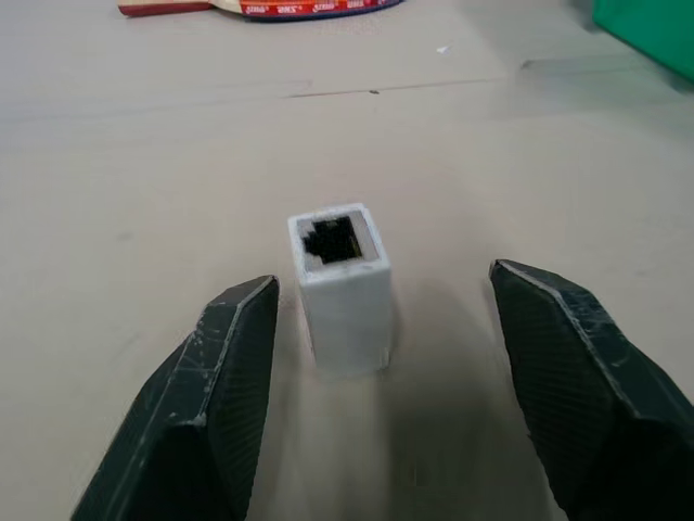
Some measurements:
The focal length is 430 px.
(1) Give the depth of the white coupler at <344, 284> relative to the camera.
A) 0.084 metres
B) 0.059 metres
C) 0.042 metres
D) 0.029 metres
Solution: A
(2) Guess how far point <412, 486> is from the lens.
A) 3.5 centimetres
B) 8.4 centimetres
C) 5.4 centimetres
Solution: B
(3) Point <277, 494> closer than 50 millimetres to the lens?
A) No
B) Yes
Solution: A
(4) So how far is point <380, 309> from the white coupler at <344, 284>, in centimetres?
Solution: 1.2 centimetres
